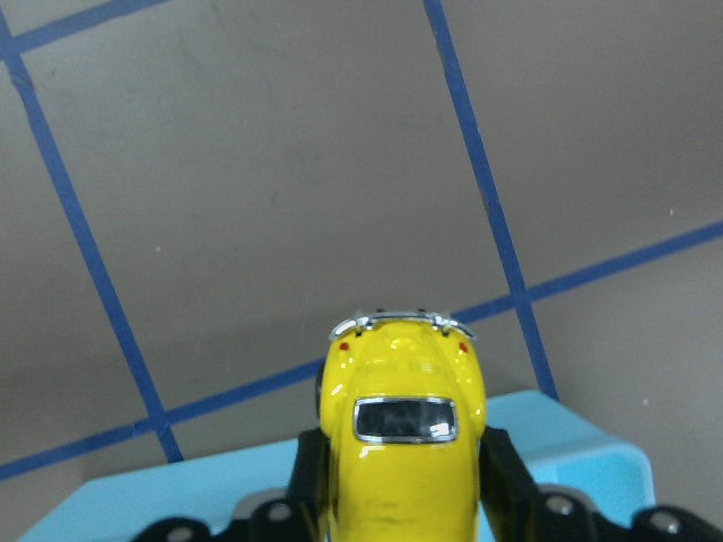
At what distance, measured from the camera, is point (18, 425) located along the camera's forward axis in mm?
322

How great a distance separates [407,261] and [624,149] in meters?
0.15

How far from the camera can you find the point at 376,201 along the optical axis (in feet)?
1.03

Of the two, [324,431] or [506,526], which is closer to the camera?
[506,526]

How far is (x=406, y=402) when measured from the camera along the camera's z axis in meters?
0.13

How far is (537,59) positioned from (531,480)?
10.19 inches

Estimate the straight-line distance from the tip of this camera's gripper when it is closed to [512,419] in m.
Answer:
0.15

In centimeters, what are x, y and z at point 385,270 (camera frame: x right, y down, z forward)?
(1.1, 0.2, 31.9)

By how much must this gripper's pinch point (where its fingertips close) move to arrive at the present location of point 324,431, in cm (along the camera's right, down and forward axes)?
(-2.3, -1.3, -1.2)

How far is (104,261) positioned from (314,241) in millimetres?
126

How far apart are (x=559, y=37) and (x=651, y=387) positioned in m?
0.22

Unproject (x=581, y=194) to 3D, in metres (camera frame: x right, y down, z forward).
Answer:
(0.129, -0.044, 0.317)

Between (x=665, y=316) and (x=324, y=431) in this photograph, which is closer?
(x=324, y=431)

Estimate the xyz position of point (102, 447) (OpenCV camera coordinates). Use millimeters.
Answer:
(-166, 113, 325)

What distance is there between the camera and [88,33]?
0.973ft

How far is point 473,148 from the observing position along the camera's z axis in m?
0.31

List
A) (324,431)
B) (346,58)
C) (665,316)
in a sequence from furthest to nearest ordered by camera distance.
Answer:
(665,316), (346,58), (324,431)

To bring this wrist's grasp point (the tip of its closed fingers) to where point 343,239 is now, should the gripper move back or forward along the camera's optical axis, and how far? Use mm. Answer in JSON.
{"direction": "forward", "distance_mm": 156}

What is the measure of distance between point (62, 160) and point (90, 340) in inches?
4.26

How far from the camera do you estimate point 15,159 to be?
303 millimetres

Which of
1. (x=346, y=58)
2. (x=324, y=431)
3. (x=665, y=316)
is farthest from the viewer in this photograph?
(x=665, y=316)

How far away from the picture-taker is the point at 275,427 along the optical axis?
1.075ft

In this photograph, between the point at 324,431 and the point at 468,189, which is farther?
the point at 468,189

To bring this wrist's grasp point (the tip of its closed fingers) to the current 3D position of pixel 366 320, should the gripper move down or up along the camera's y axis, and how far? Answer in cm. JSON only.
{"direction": "up", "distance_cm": 4.4}

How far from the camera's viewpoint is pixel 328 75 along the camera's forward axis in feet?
1.00

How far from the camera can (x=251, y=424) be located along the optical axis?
1.071 ft

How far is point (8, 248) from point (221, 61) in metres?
0.17
